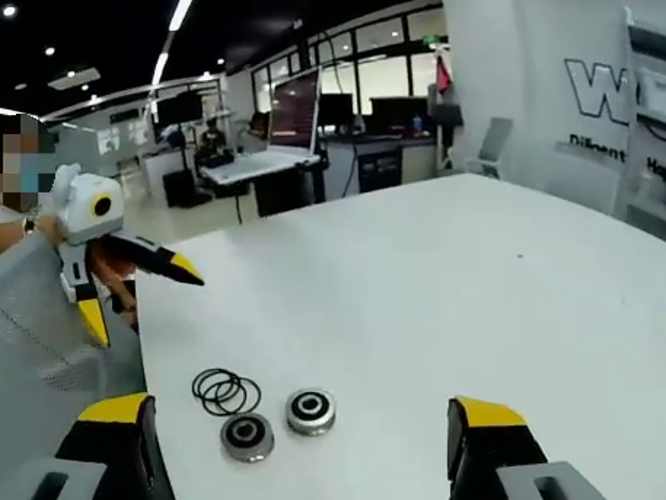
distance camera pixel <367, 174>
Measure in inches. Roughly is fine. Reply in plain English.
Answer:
From where the picture was taken, pixel <367, 174> is about 88 in away.
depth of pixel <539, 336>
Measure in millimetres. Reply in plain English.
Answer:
From where the picture was taken, pixel <539, 336> is about 298 mm away.
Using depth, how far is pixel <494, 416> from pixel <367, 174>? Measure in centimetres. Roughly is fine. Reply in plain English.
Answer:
The direct distance between pixel <494, 416> and pixel <367, 174> works out to 222 cm.
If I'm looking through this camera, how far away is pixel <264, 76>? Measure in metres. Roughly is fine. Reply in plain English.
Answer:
The distance from the camera to pixel <264, 76> is 4.60 m.
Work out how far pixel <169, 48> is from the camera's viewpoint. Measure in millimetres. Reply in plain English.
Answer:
The distance between the lens and pixel <169, 48> is 3251 mm.
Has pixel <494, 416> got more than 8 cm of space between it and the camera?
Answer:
Yep.
